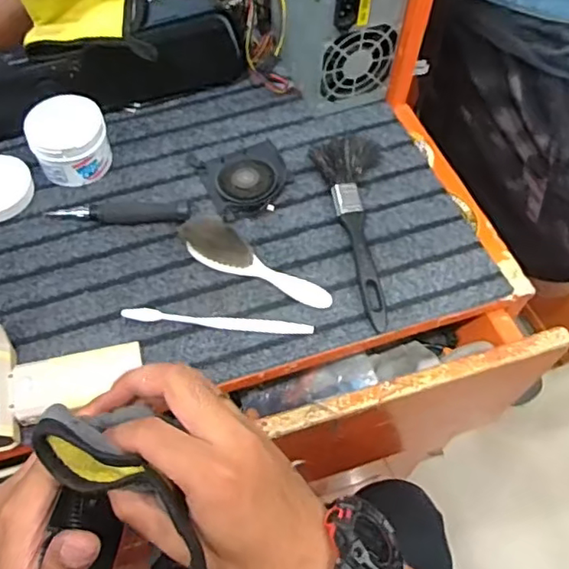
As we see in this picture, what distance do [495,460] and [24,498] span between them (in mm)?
1084

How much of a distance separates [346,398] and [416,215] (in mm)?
205

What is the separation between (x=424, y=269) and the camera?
54.3 centimetres

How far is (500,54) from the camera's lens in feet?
2.217

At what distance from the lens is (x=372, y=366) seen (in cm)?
57.6

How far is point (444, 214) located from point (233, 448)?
1.227 ft

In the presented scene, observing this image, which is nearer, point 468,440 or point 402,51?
point 402,51

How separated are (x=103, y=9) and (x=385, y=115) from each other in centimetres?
32.2

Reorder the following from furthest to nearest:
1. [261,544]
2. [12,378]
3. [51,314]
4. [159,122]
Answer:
1. [159,122]
2. [51,314]
3. [12,378]
4. [261,544]

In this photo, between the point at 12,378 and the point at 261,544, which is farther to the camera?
the point at 12,378

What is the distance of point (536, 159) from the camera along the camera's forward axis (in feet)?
2.372

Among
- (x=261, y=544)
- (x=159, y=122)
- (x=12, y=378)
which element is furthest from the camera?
(x=159, y=122)

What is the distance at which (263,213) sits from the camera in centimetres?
57.0

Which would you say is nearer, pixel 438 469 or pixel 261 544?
pixel 261 544

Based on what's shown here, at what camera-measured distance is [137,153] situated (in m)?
0.616

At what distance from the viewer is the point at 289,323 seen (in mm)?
505

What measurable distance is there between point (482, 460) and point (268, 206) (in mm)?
850

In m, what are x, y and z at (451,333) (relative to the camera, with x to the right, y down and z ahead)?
(0.169, 0.051, 0.611)

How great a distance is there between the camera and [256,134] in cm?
63.0

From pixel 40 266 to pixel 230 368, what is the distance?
0.214m

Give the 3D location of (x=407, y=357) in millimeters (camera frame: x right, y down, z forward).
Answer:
(117, 71, 568)

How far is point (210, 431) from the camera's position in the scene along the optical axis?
285 mm

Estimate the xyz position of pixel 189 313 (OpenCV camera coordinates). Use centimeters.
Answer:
(-8.5, 2.6, 50.7)
